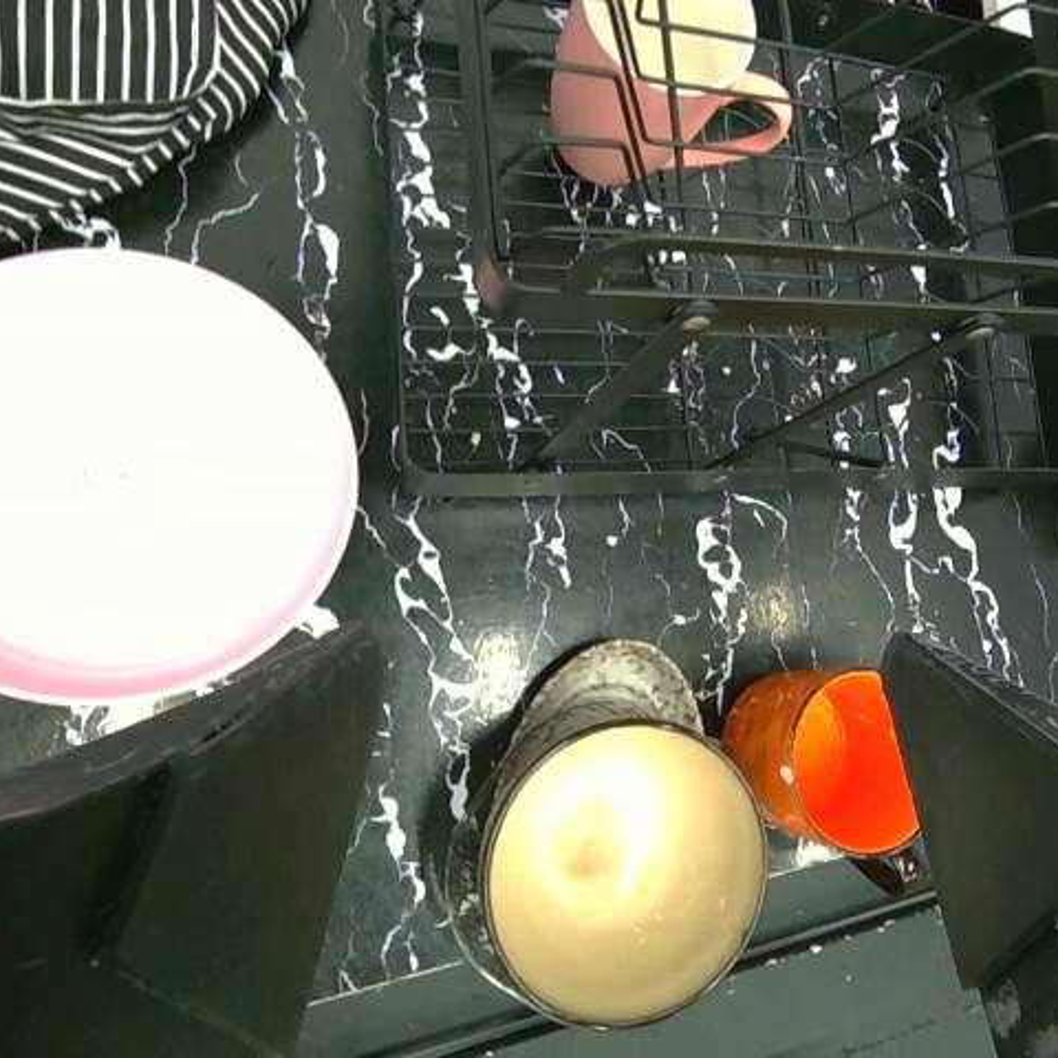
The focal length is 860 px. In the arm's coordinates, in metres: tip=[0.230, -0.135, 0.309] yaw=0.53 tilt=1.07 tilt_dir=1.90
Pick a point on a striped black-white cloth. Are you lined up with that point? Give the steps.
Striped black-white cloth: pixel (71, 98)
Going straight down, the gripper lands at: (429, 669)
Offset right in the image ≈ -0.170 m
Offset up in the image ≈ 0.239 m
Image right, in the arm's axes = (cos(yaw), sin(yaw)) = (cos(0.53), sin(0.53)) = (0.863, 0.506)
Image up, in the arm's axes = (-sin(yaw), cos(yaw)) = (-0.506, 0.863)
Move = offset right × image right + offset up × image up = -0.170 × (0.863, 0.506) + 0.239 × (-0.506, 0.863) = (-0.268, 0.120) m
New position = tip + move = (0.230, -0.135) + (-0.268, 0.120) = (-0.038, -0.015) m
Length of the move = √((-0.268)² + 0.120²) = 0.294 m
Lined up (within 0.02 m)? 0.294 ≥ 0.02, so no
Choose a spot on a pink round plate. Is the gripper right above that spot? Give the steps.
Pink round plate: pixel (150, 461)
Going straight down, the gripper lands at: (429, 669)
Offset right in the image ≈ -0.131 m
Offset up in the image ≈ 0.092 m
Image right, in the arm's axes = (cos(yaw), sin(yaw)) = (cos(0.53), sin(0.53)) = (0.863, 0.506)
Image up, in the arm's axes = (-sin(yaw), cos(yaw)) = (-0.506, 0.863)
Move = offset right × image right + offset up × image up = -0.131 × (0.863, 0.506) + 0.092 × (-0.506, 0.863) = (-0.160, 0.013) m
New position = tip + move = (0.230, -0.135) + (-0.160, 0.013) = (0.070, -0.122) m
Length of the move = √((-0.160)² + 0.013²) = 0.161 m
Lined up (within 0.02 m)? 0.161 ≥ 0.02, so no
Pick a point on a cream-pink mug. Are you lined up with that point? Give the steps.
Cream-pink mug: pixel (620, 104)
Going straight down, the gripper lands at: (429, 669)
Offset right in the image ≈ 0.058 m
Offset up in the image ≈ 0.253 m
Image right, in the arm's axes = (cos(yaw), sin(yaw)) = (cos(0.53), sin(0.53)) = (0.863, 0.506)
Image up, in the arm's axes = (-sin(yaw), cos(yaw)) = (-0.506, 0.863)
Move = offset right × image right + offset up × image up = 0.058 × (0.863, 0.506) + 0.253 × (-0.506, 0.863) = (-0.078, 0.248) m
New position = tip + move = (0.230, -0.135) + (-0.078, 0.248) = (0.152, 0.113) m
Length of the move = √((-0.078)² + 0.248²) = 0.260 m
Lined up (within 0.02 m)? 0.260 ≥ 0.02, so no
